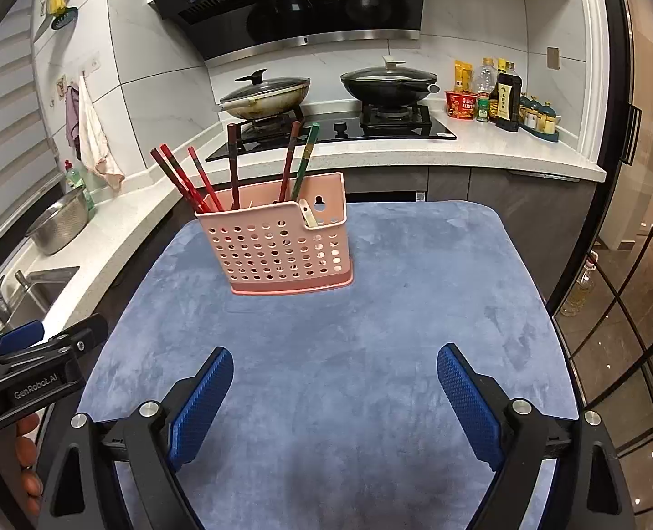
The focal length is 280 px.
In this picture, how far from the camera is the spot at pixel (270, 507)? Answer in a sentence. The camera sees the spot at pixel (270, 507) at a depth of 191 mm.
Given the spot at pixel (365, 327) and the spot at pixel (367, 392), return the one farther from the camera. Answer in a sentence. Of the pair the spot at pixel (365, 327) and the spot at pixel (367, 392), the one farther out is the spot at pixel (365, 327).
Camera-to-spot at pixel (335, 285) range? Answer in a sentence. From the look of it, the spot at pixel (335, 285) is 396 mm from the camera.
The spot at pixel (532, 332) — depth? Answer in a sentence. The estimated depth of the spot at pixel (532, 332) from the camera is 286 mm.
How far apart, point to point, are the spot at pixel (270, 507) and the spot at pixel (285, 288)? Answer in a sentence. distance from the spot at pixel (270, 507) to the spot at pixel (285, 288) is roughly 286 mm
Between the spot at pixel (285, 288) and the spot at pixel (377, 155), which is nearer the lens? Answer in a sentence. In this photo, of the spot at pixel (377, 155) and the spot at pixel (285, 288), the one closer to the camera is the spot at pixel (285, 288).
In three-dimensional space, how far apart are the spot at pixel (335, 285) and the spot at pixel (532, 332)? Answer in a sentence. The vector from the spot at pixel (335, 285) to the spot at pixel (532, 332) has a length of 281 mm.
